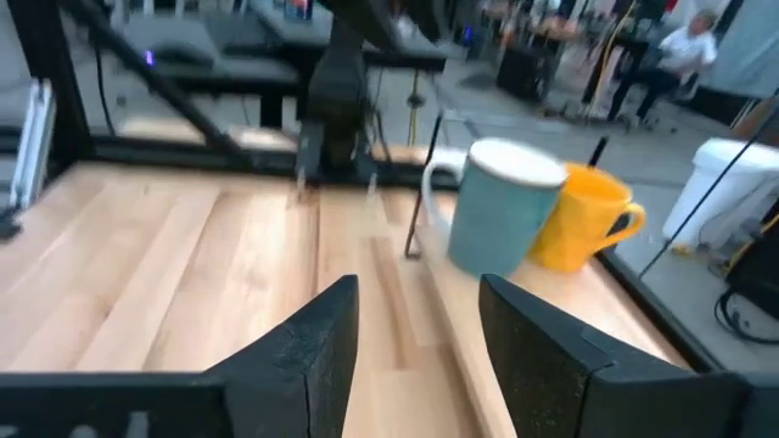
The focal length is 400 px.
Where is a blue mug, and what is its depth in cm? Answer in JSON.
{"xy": [509, 175], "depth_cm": 34.1}
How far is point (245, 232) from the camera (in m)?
0.472
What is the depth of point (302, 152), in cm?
60.8
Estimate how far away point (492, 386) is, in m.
0.301
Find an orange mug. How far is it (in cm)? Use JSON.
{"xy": [597, 213], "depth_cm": 38.6}
